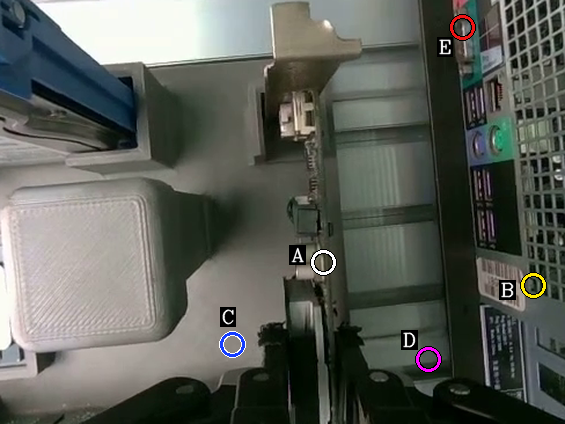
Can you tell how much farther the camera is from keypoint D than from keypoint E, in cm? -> Approximately 3.0 centimetres.
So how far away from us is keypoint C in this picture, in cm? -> Approximately 21.7 centimetres.
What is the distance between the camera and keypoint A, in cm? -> Approximately 14.6 centimetres.
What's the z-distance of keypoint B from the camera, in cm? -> Approximately 16.6 centimetres.
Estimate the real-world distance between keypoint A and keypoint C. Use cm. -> Approximately 9.3 centimetres.
